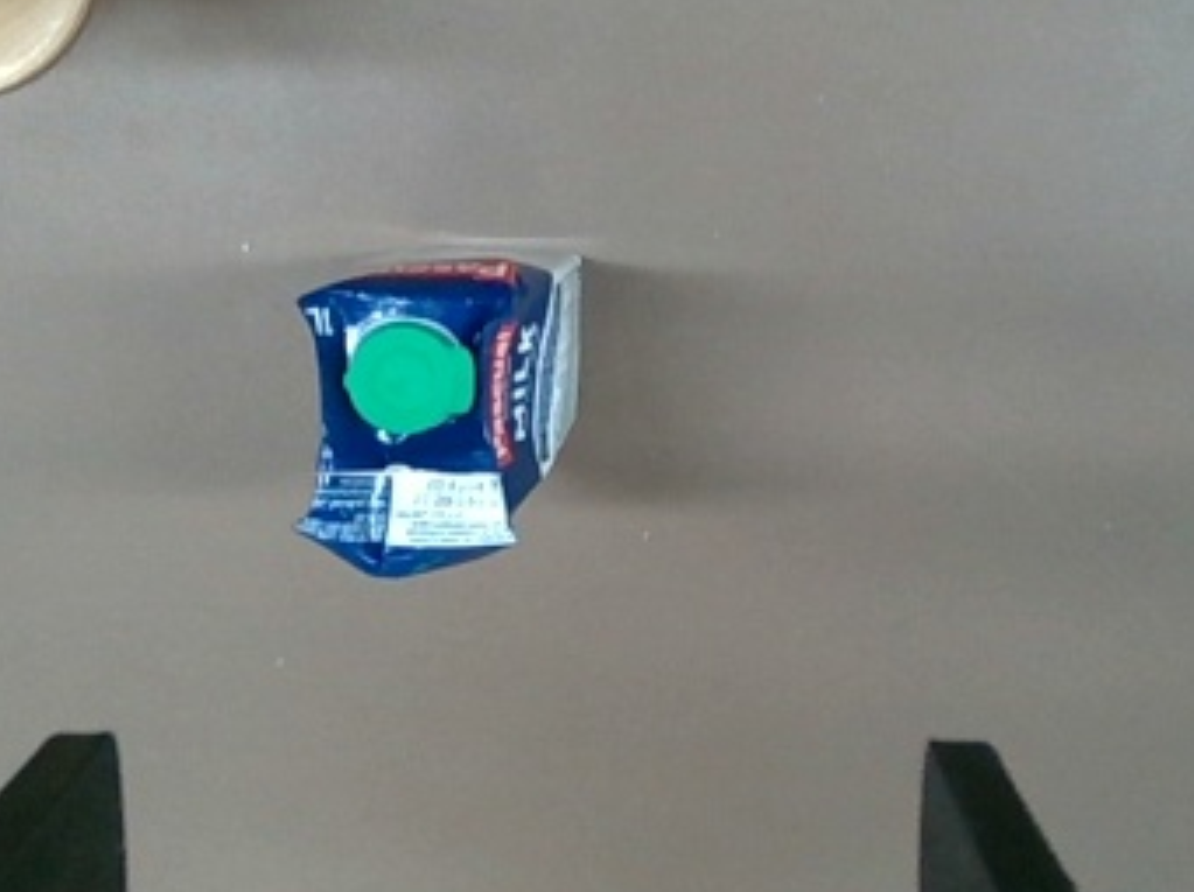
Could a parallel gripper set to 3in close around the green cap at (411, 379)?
Yes.
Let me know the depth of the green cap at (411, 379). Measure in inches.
About 13.1in.
